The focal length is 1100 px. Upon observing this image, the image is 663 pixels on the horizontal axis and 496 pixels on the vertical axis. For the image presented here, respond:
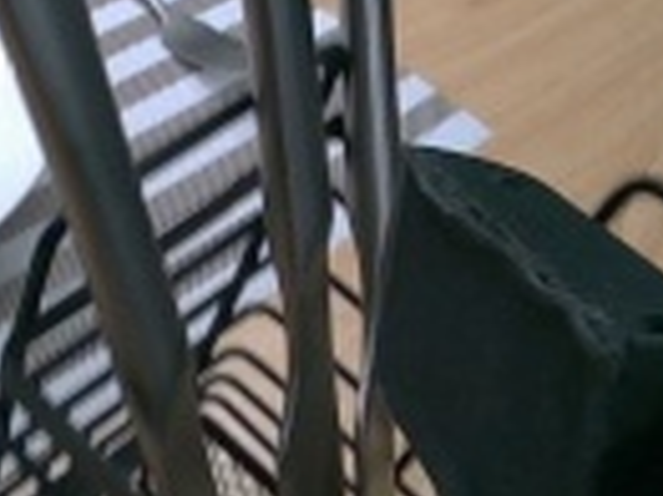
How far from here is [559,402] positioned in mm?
87

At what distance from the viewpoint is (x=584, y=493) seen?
0.281 feet

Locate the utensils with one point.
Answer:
(37,37)

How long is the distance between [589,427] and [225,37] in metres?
0.333

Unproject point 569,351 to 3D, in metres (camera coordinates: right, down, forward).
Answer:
(0.016, 0.007, 0.086)

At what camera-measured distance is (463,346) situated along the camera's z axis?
10.0cm

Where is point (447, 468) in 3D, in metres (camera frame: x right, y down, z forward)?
(0.010, 0.019, 0.103)

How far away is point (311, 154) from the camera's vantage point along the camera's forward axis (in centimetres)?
14.6

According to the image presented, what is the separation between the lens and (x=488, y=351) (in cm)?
9.6

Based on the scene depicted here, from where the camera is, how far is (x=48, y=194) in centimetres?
32.5

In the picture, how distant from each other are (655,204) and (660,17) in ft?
0.399

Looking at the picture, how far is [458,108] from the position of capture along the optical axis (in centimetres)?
41.8

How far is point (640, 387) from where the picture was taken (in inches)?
3.27
